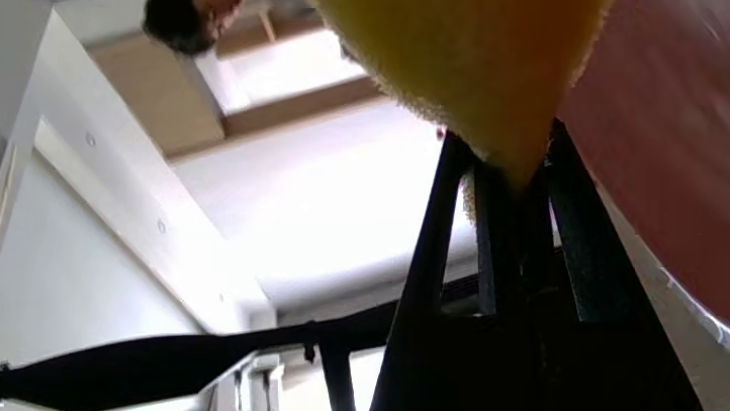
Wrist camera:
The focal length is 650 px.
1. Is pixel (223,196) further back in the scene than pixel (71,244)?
yes
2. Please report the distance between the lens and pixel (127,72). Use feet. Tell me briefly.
Close to 11.3 ft.
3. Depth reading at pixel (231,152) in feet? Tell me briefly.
Depth: 12.8 ft.
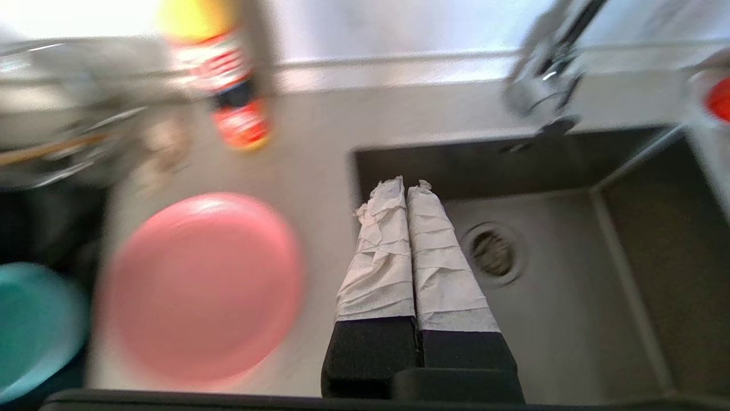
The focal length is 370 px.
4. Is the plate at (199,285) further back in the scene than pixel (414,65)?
no
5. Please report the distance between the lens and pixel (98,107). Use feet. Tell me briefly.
Close to 1.5 ft.
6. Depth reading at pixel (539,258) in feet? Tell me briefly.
Depth: 2.2 ft.
